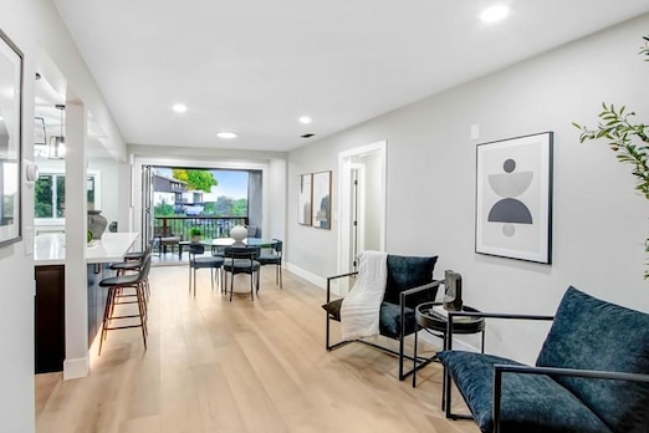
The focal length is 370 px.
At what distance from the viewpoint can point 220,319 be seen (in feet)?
13.6

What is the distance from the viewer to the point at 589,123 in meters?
2.44

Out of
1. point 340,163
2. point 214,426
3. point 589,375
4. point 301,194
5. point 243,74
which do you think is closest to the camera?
point 589,375

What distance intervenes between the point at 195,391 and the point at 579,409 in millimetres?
2241

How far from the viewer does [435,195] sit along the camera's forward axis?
362cm

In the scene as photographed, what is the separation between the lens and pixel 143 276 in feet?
10.7

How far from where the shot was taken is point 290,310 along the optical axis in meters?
4.59

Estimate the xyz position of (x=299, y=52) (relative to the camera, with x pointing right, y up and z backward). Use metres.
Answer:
(-0.19, 1.17, -2.68)

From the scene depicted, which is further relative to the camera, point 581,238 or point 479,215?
point 479,215

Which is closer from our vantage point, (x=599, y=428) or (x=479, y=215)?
(x=599, y=428)

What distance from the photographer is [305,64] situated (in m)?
2.89

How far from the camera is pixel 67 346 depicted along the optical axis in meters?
2.60

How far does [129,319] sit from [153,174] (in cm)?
552

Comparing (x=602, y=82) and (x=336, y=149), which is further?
(x=336, y=149)

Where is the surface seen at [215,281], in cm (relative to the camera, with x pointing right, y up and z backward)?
(-186, -112, -612)

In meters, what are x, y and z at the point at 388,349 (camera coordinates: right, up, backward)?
(0.58, -1.23, -3.40)

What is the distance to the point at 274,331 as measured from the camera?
12.5 feet

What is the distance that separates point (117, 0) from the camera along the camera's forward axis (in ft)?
6.47

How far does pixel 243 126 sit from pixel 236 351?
3124 mm

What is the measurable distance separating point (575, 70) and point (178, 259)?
7852 mm

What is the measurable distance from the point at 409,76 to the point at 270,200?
17.7 feet

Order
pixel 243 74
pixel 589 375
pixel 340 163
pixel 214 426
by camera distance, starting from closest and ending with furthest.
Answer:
1. pixel 589 375
2. pixel 214 426
3. pixel 243 74
4. pixel 340 163

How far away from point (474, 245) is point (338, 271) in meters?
2.62
